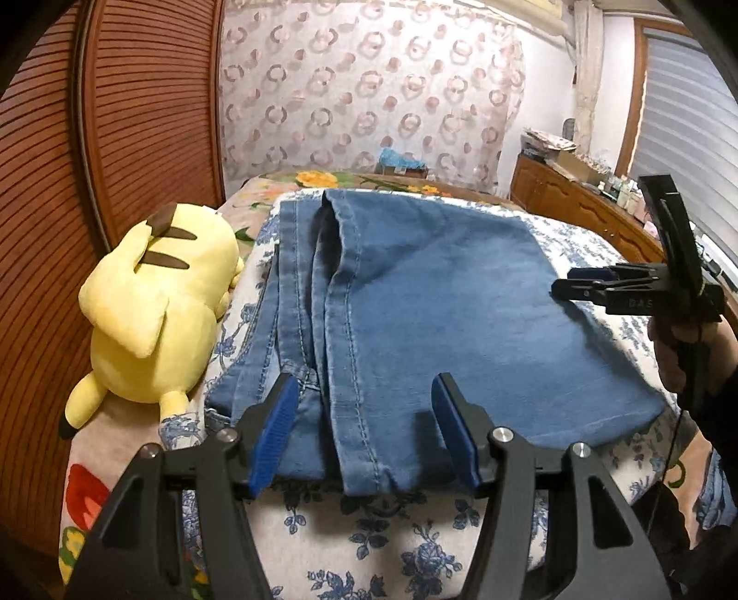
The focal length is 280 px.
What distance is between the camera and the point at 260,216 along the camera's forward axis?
815 mm

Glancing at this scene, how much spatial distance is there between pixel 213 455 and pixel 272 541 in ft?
0.27

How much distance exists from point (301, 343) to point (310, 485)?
0.264 ft

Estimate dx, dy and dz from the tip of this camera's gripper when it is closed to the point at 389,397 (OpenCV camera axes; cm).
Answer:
(1.2, 1.0, 0.4)

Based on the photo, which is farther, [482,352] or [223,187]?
[223,187]

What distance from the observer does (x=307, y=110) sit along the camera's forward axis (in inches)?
63.49

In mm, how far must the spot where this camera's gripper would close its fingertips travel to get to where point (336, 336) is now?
37

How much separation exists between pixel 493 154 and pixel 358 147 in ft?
3.48

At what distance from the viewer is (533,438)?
0.12 meters

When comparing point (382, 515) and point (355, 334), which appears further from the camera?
point (355, 334)

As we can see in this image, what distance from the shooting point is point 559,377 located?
157 mm

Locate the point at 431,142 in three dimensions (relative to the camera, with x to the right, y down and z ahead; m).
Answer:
(0.483, -1.225, 1.832)

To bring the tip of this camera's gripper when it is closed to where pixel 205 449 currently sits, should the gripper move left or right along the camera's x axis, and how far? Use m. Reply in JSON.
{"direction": "left", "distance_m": 0.046}

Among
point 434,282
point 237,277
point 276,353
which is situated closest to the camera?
point 276,353

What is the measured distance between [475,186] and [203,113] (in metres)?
1.99

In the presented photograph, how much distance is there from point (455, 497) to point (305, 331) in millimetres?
130

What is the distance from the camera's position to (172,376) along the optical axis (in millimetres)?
334

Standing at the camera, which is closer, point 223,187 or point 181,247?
point 181,247

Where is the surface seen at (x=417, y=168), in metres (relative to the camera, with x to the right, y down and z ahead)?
(0.357, -0.966, 1.808)

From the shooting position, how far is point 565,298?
214 millimetres

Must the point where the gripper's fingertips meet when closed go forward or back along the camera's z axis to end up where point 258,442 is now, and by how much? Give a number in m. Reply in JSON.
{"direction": "back", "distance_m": 0.058}

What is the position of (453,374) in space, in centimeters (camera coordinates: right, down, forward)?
(4.9, 3.9, 15.4)

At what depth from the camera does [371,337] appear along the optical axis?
0.16 meters

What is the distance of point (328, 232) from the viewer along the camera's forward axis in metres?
0.21

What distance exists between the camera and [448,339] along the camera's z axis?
173 mm

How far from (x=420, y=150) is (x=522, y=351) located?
6.920ft

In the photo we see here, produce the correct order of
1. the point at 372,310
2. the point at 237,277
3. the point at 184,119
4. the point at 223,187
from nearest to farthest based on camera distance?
the point at 372,310 → the point at 237,277 → the point at 184,119 → the point at 223,187
